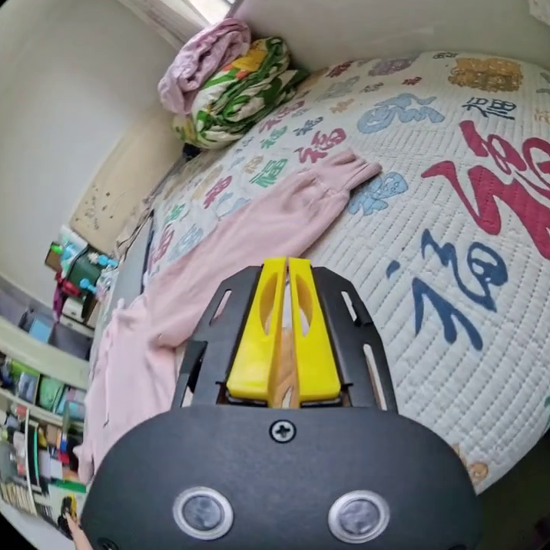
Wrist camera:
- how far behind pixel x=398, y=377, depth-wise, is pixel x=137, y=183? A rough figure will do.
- 2314 millimeters.
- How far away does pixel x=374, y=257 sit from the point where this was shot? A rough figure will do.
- 319 millimeters.
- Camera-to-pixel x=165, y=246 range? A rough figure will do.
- 1037 millimeters.
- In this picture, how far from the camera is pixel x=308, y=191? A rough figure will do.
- 515 millimeters.
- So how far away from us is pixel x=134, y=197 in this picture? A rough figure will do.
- 2600 millimeters.
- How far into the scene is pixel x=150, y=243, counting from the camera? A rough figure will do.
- 1329 millimeters.
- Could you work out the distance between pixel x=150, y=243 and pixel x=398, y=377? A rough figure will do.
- 1518 millimeters.
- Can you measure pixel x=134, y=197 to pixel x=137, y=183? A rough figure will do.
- 208 millimeters.
